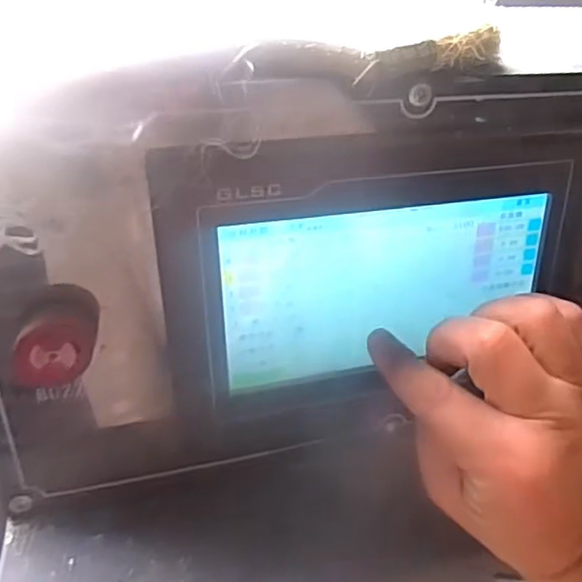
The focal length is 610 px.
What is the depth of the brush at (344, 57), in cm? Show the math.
Opposite edges: (229, 67), (500, 49)
Real span across the line of sight ≈ 10.6 cm
Span in the image = √((500 - 229)² + (67 - 49)²) = 272 px
Depth = focal length · real span / span in the image = 610 · 10.6 / 272 = 23.8 cm
